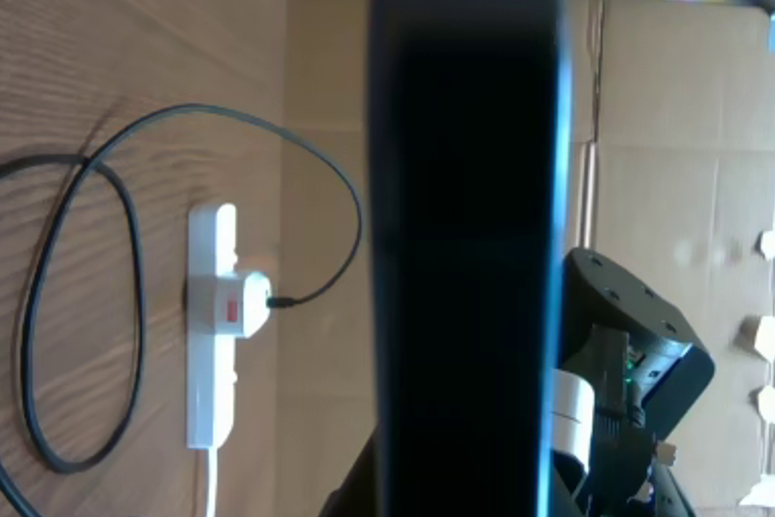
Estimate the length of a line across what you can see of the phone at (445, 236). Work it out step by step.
Actual size ≈ 1.4 cm
Opposite edges: (372, 236), (556, 236)
Size in the image = 556 - 372 = 184 px
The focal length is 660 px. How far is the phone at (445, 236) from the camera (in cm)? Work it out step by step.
Distance from the camera = focal length · actual size / size in the image = 660 · 1.4 / 184 = 5.0 cm
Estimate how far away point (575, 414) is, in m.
0.15
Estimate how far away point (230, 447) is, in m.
0.69
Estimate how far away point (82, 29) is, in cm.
35.2
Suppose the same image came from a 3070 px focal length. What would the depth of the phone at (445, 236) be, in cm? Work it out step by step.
Distance from the camera = focal length · actual size / size in the image = 3070 · 1.4 / 184 = 23.4 cm
